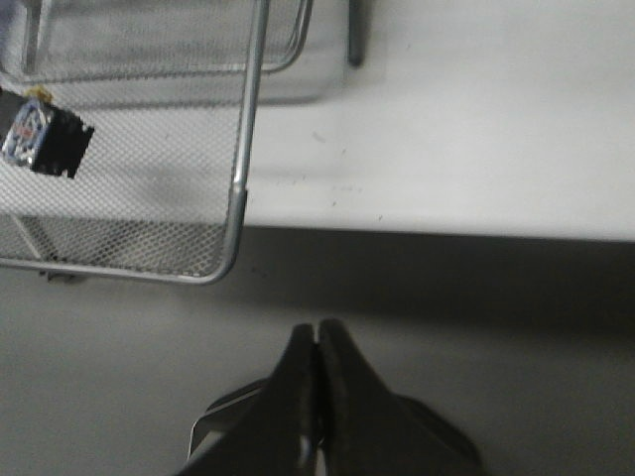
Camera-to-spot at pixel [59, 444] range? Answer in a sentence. The depth at the spot at pixel [59, 444] is 46.1 inches.
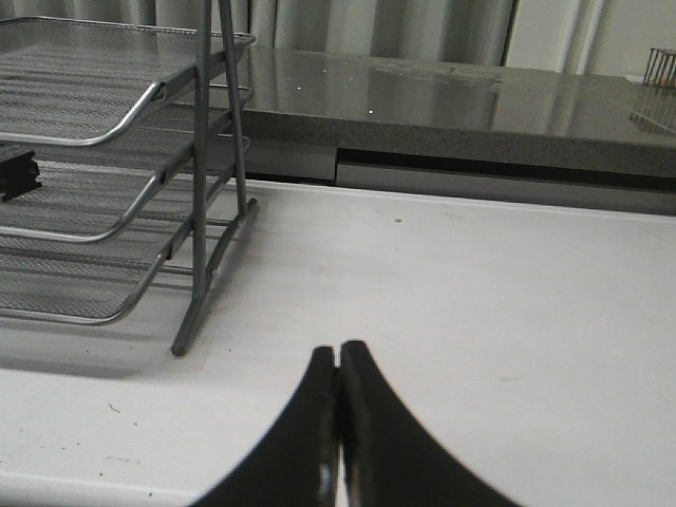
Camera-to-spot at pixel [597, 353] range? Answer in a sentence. The depth at the spot at pixel [597, 353] is 16.7 inches.
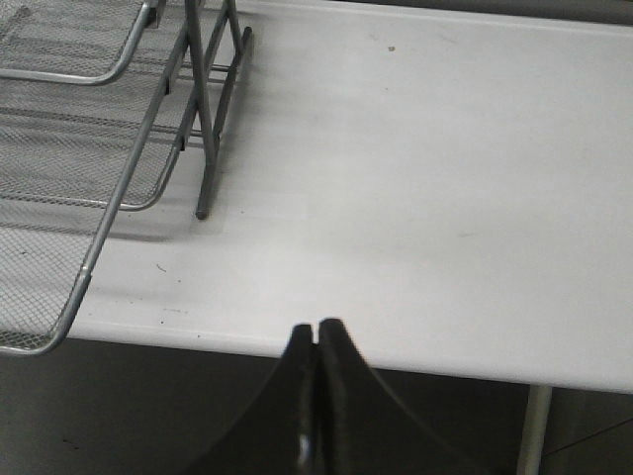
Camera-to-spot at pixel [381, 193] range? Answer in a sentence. The depth at the spot at pixel [381, 193] is 18.7 inches.
